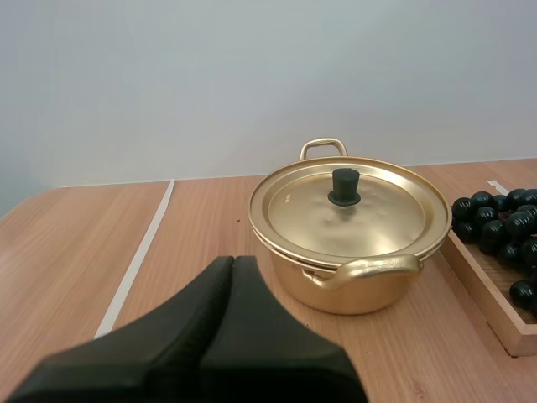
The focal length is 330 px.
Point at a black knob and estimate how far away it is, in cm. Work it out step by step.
Location: (344, 195)
Opposite edges: (344, 168), (344, 206)
Span in pixels = 206 − 168 = 38 px
Real span ≈ 3.2 cm
Distance from the camera = focal length × real span ÷ span in pixels = 330 × 3.2 ÷ 38 = 27.8 cm
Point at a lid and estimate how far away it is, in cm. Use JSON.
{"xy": [329, 211], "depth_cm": 27.3}
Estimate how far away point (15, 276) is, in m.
0.337
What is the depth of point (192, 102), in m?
0.443
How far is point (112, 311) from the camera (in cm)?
29.0
